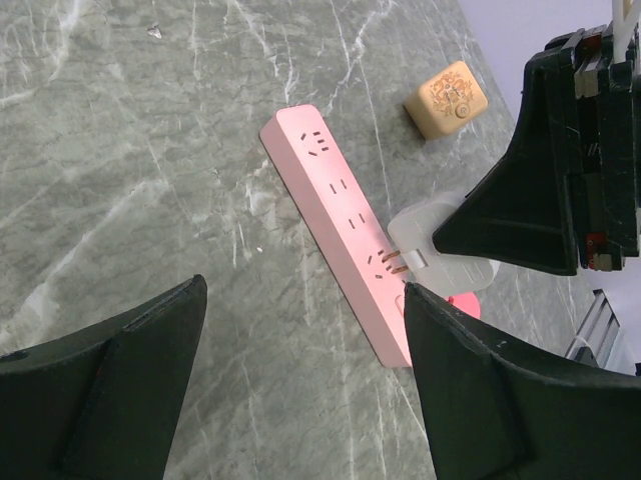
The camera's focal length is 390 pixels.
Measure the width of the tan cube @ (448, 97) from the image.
About 0.071 meters.
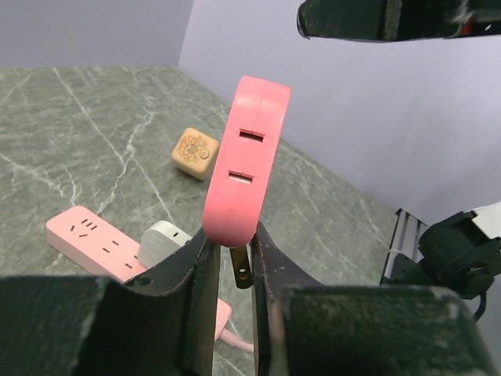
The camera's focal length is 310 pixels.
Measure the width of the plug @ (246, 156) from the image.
About 0.016 meters.
